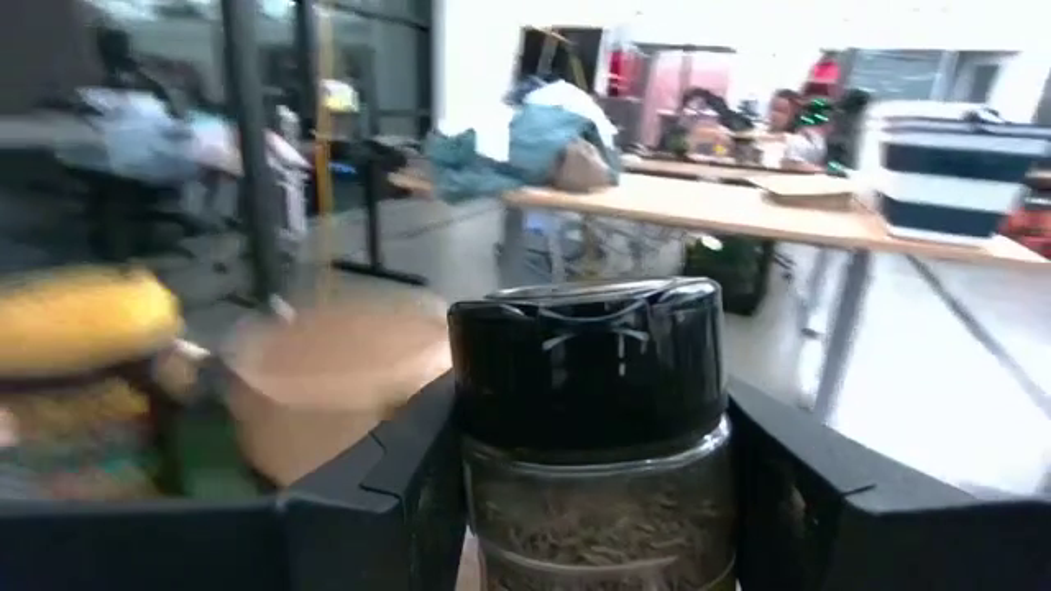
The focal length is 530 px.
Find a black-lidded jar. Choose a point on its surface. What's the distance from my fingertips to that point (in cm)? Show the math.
Where the fingertips would meet: at (588, 388), depth ≈ 10.9 cm
Black-lidded jar: at (588, 358), depth ≈ 7.2 cm
Ahead = object depth - fingertip depth = 7.2 - 10.9 = -3.7 cm
Right of the fingertips ≈ -0.4 cm
Down from the fingertips ≈ -1.0 cm
Distance = √(ahead² + right² + down²) = √((-3.7)² + (-0.4)² + (-1.0)²) = 3.9 cm
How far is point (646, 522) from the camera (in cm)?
7.3
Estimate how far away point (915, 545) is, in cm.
4.9
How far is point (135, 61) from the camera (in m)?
3.055
